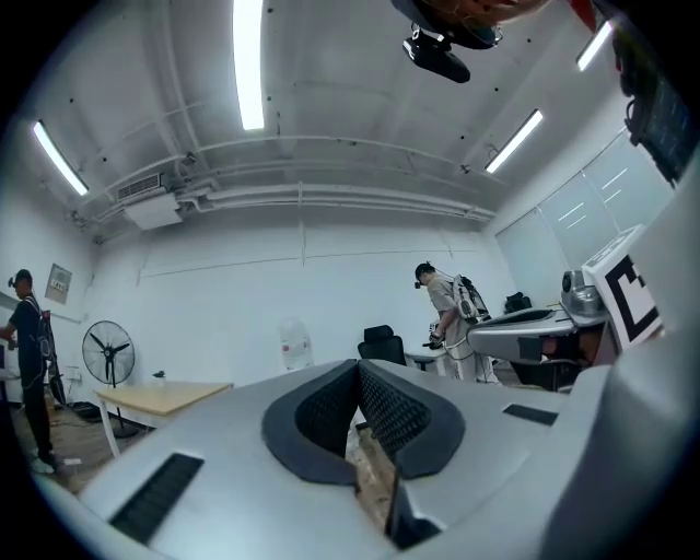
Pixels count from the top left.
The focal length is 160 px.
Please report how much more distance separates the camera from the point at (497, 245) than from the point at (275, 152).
Just about 1.1 metres.

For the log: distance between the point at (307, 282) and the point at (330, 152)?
Best guess: 2.0 metres.

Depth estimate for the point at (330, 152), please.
2.1 metres or so.

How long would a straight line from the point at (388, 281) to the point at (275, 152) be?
Close to 2.4 metres.

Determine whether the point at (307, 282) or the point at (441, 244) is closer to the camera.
Closer: the point at (307, 282)

